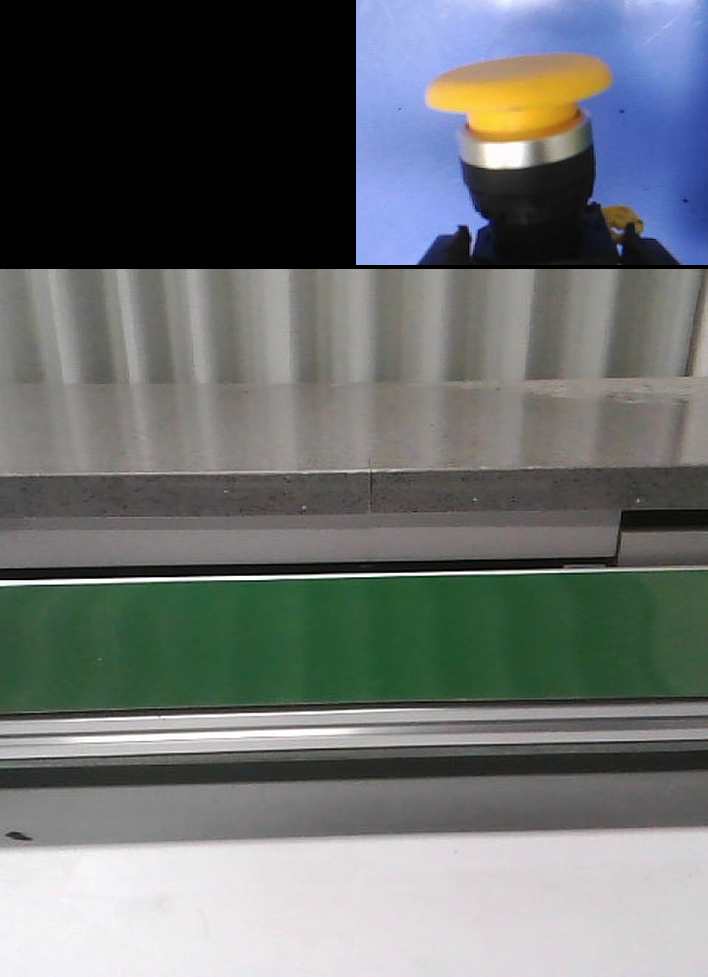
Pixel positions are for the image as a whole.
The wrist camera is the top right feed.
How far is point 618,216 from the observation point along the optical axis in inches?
5.18

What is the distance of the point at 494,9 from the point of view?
6.93 inches

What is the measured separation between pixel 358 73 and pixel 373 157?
0.101 feet

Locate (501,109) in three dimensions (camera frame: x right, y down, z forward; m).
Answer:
(-0.006, -0.004, 0.098)

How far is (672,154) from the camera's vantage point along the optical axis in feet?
0.601

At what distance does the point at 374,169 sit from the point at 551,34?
3.23 inches

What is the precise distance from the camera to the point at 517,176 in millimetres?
101

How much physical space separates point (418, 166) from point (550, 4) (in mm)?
75

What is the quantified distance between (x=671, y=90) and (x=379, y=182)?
11.0 cm

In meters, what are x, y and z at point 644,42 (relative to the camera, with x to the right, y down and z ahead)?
(0.036, -0.029, 0.174)

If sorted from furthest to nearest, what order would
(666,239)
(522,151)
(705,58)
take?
(666,239) → (705,58) → (522,151)

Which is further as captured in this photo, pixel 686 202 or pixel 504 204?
pixel 686 202

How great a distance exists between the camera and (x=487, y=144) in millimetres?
101

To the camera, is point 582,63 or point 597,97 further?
point 597,97

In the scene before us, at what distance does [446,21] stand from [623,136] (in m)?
0.071

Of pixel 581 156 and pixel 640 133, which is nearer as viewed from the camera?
pixel 581 156

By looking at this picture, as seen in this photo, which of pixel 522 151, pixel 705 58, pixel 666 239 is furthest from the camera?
pixel 666 239

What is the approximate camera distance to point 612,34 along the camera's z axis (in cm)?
17.5

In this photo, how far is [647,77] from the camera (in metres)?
0.178

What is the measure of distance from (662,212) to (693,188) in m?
0.014

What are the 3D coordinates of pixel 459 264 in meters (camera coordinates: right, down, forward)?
(-0.013, 0.024, 0.098)

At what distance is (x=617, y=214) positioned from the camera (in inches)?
5.21

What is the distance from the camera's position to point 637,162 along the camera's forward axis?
0.187 meters
